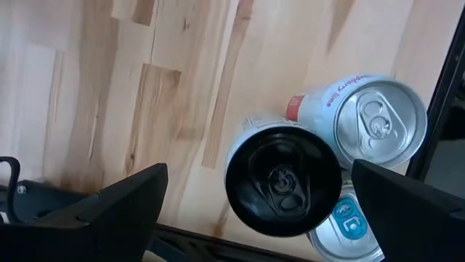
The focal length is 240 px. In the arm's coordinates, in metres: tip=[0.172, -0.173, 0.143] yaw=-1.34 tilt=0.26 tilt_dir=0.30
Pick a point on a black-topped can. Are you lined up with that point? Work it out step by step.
Black-topped can: at (282, 178)
Going straight down, the gripper lands at: (255, 172)
Error right in the image ~ 0.013 m
Error up in the image ~ -0.003 m
Image right, in the arm's axes = (cos(yaw), sin(yaw)) = (cos(-1.34), sin(-1.34)) = (0.229, -0.973)
Image up, in the arm's axes = (-sin(yaw), cos(yaw)) = (0.973, 0.229)
Move = error right * image right + error up * image up = 0.013 * (0.229, -0.973) + (-0.003) * (0.973, 0.229) = (0.000, -0.013) m
Target = tip + move = (0.172, -0.173) + (0.000, -0.013) = (0.172, -0.186) m
Distance to move = sqrt(0.000**2 + (-0.013)**2) = 0.013 m
Lined up (within 0.02 m)? 0.013 < 0.02, so yes
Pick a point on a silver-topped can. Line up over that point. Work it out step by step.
Silver-topped can: at (363, 119)
Going straight down, the gripper lands at: (255, 172)
Error right in the image ~ 0.066 m
Error up in the image ~ 0.023 m
Image right, in the arm's axes = (cos(yaw), sin(yaw)) = (cos(-1.34), sin(-1.34)) = (0.229, -0.973)
Image up, in the arm's axes = (-sin(yaw), cos(yaw)) = (0.973, 0.229)
Move = error right * image right + error up * image up = 0.066 * (0.229, -0.973) + 0.023 * (0.973, 0.229) = (0.037, -0.059) m
Target = tip + move = (0.172, -0.173) + (0.037, -0.059) = (0.209, -0.232) m
Distance to move = sqrt(0.037**2 + (-0.059)**2) = 0.070 m
Lined up already (within 0.02 m)? 0.070 >= 0.02, so no
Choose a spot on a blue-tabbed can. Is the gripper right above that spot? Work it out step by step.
Blue-tabbed can: at (347, 227)
Going straight down, the gripper lands at: (255, 172)
Error right in the image ~ 0.055 m
Error up in the image ~ -0.039 m
Image right, in the arm's axes = (cos(yaw), sin(yaw)) = (cos(-1.34), sin(-1.34)) = (0.229, -0.973)
Image up, in the arm's axes = (-sin(yaw), cos(yaw)) = (0.973, 0.229)
Move = error right * image right + error up * image up = 0.055 * (0.229, -0.973) + (-0.039) * (0.973, 0.229) = (-0.025, -0.062) m
Target = tip + move = (0.172, -0.173) + (-0.025, -0.062) = (0.147, -0.235) m
Distance to move = sqrt((-0.025)**2 + (-0.062)**2) = 0.067 m
Lined up (within 0.02 m)? 0.067 >= 0.02, so no
